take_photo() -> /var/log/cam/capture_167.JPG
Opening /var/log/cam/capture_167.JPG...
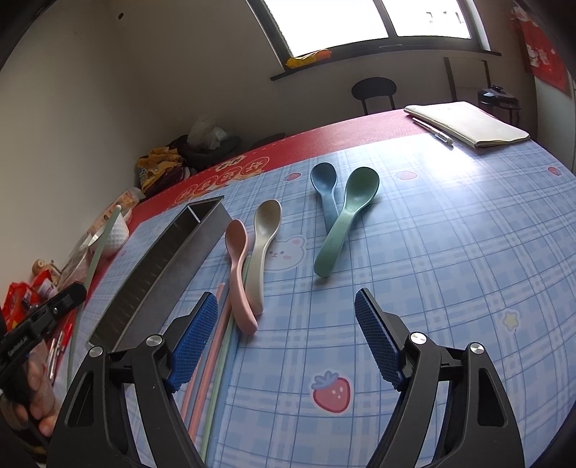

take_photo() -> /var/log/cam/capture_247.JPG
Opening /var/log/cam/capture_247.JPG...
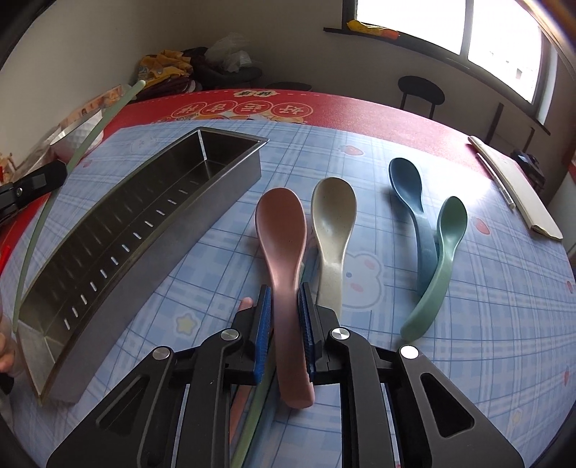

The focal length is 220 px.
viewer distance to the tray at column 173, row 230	13.3 centimetres.
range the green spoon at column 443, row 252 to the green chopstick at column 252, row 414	16.4 centimetres.
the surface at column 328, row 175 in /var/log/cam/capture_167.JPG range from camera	28.4 centimetres.
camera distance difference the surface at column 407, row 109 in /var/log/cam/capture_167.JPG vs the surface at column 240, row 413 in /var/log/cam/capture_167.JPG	26.5 centimetres.
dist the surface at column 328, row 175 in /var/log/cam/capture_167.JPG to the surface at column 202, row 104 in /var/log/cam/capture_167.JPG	125.6 centimetres.
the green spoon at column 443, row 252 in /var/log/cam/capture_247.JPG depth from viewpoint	13.4 centimetres.
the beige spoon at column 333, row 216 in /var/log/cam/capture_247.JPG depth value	16.4 centimetres.
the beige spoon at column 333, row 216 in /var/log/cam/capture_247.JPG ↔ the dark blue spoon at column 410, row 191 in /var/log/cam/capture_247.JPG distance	9.4 centimetres.
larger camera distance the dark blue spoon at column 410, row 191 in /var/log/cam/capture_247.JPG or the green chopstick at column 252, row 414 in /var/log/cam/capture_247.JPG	The dark blue spoon.
